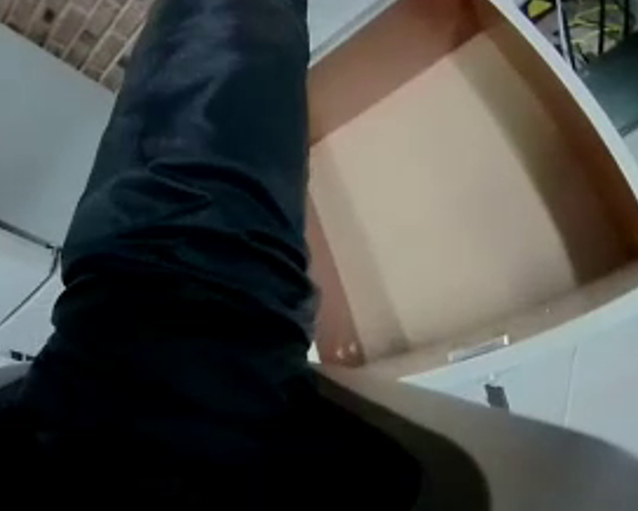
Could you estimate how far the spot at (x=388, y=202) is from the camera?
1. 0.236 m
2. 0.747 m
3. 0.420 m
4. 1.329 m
3.
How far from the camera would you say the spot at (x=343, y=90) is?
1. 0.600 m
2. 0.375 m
2.
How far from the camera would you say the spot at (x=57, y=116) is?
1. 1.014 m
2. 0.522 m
2.
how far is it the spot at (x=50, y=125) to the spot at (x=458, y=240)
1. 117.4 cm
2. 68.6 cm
2.
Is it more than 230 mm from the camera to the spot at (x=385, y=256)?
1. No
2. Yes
2.
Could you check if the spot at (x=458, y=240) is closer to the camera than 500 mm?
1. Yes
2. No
1.
